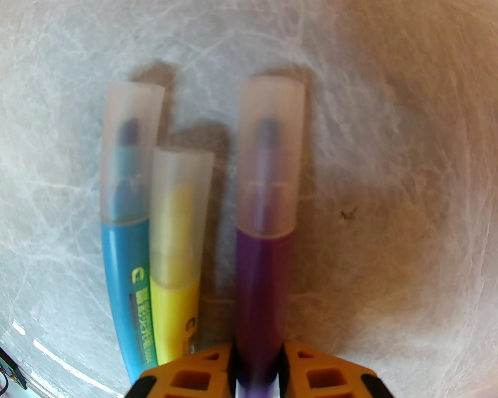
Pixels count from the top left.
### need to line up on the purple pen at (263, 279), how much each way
right 0.0 in, then up 1.6 in

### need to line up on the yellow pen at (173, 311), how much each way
left 1.0 in, then up 1.1 in

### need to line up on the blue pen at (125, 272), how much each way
left 1.5 in, then up 1.5 in

